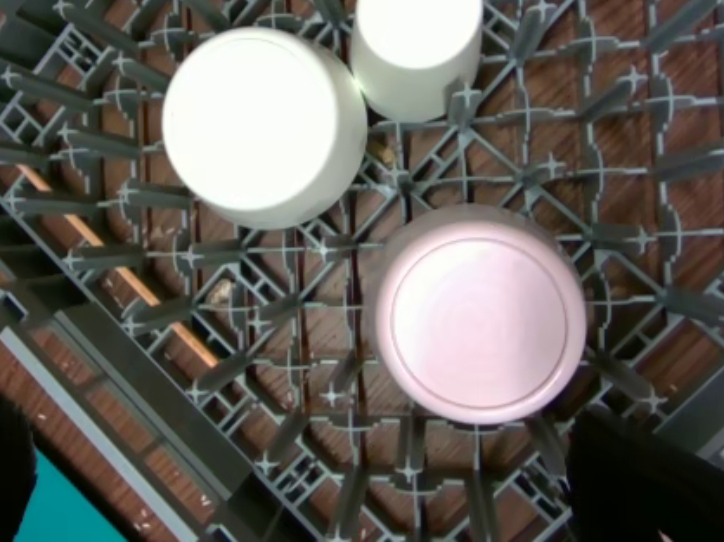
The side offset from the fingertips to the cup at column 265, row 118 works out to 1.8 centimeters left.
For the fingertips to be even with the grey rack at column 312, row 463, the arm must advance 20.1 centimeters.
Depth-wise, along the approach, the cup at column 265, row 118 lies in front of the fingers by 22.1 centimeters.
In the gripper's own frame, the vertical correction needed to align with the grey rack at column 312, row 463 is 22.5 centimeters down.
